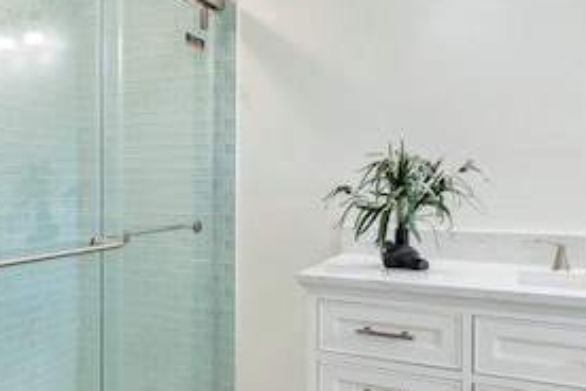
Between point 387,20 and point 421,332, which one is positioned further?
point 387,20

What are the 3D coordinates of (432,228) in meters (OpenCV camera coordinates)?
(0.46, 0.12, 2.29)

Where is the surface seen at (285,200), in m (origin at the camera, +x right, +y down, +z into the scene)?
(-0.05, 0.02, 2.49)

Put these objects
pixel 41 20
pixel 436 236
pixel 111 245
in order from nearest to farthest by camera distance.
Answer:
1. pixel 41 20
2. pixel 111 245
3. pixel 436 236

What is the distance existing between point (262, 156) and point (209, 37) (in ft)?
1.85

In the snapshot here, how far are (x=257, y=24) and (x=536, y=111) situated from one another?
3.53 ft

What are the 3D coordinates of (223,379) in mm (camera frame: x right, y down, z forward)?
(-313, 797, 2593)

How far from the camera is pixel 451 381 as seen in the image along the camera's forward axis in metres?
1.78

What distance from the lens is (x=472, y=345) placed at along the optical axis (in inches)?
69.4

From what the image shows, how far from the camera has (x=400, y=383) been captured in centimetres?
182

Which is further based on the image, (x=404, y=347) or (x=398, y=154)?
(x=398, y=154)

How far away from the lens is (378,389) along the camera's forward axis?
72.4 inches

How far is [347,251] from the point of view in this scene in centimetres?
236

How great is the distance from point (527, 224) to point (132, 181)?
4.44 feet

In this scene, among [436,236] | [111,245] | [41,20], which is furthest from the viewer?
[436,236]

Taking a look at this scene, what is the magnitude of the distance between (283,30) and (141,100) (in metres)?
0.71

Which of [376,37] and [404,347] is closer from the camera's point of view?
[404,347]

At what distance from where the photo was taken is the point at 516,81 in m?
2.25

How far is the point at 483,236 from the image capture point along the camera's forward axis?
88.2 inches

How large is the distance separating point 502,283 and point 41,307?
1371 mm

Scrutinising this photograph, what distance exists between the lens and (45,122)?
164 centimetres

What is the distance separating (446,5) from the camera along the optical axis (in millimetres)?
2310

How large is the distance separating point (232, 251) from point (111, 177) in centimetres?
79
